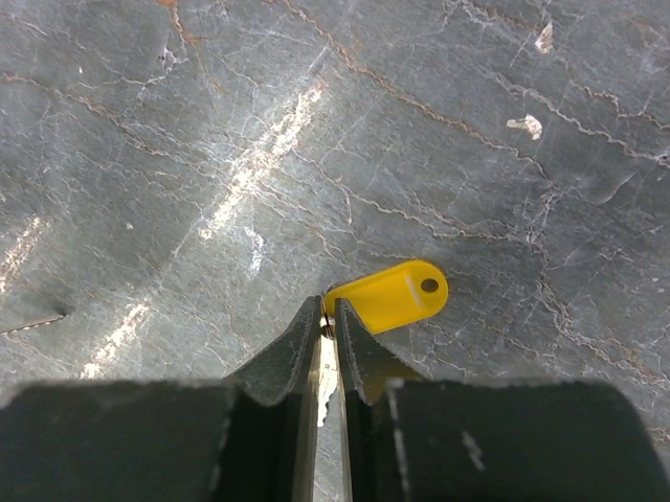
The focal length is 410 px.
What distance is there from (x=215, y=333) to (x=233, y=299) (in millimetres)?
18

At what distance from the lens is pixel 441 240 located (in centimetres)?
14.3

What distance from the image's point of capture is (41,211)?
17.6 centimetres

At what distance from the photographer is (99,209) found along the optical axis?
0.557 ft

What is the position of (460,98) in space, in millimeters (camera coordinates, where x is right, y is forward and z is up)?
(41, 132, 50)

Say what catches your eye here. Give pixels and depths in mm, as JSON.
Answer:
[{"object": "yellow tag", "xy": [392, 295], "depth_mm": 146}]

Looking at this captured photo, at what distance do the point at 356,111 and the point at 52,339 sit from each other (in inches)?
6.85

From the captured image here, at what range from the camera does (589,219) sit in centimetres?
13.1

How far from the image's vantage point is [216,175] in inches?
6.12

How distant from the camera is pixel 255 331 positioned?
0.547ft

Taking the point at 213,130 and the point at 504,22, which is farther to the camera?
the point at 213,130

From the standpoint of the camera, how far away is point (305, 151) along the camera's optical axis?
14.6 cm

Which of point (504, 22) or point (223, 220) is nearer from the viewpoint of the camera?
point (504, 22)

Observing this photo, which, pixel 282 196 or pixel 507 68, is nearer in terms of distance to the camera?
pixel 507 68

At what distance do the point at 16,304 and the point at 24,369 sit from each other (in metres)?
0.034

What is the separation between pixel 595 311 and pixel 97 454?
0.494 feet

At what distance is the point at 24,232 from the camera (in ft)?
0.593

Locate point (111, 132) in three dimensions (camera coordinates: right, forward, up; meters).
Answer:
(-0.088, 0.161, 0.047)
